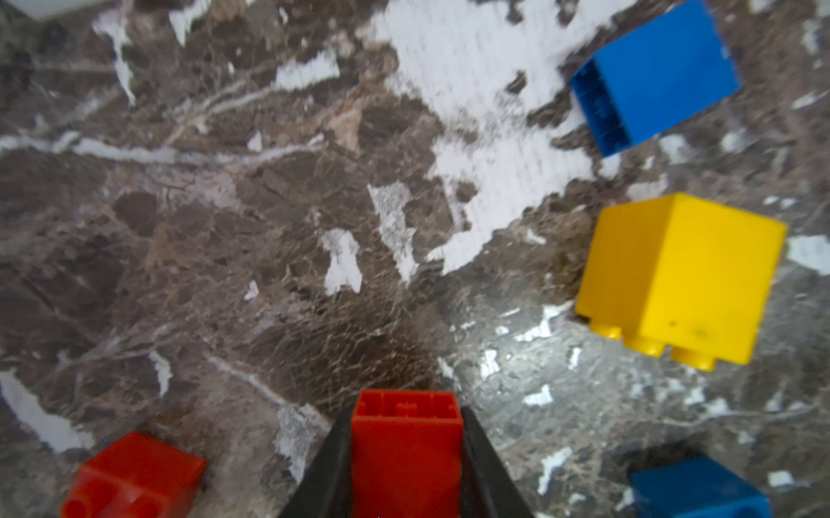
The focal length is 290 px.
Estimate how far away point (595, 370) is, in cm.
11.3
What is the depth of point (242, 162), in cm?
11.0
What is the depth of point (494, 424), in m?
0.114
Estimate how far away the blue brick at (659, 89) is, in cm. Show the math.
Real span ≈ 3.1 cm
Edge pixels: (629, 33), (677, 123)
Apparent span = √((677 − 629)² + (123 − 33)²) = 102 px
Distance = focal length × real span / apparent span = 290 × 3.1 / 102 = 8.8 cm
